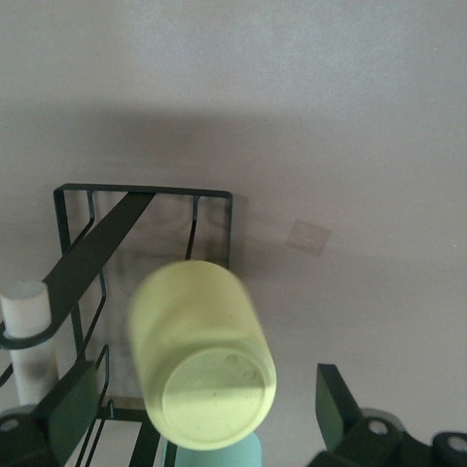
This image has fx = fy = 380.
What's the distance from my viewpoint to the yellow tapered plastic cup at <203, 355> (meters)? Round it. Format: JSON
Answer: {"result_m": 0.16}
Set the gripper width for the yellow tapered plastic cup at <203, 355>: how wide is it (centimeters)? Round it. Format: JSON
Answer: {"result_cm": 6}
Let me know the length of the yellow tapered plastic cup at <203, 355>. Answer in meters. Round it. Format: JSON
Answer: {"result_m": 0.10}
